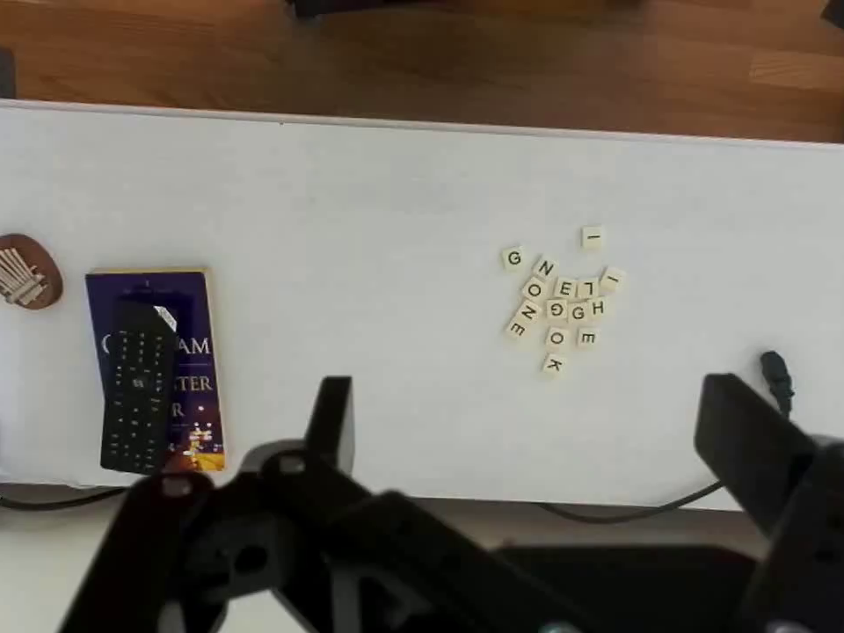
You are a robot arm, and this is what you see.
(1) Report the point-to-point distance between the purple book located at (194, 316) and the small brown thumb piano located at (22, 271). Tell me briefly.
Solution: Estimated: 16.9 centimetres.
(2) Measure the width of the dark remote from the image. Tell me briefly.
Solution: About 5.8 centimetres.
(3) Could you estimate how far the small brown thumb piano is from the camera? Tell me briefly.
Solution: It's roughly 58.8 centimetres from the lens.
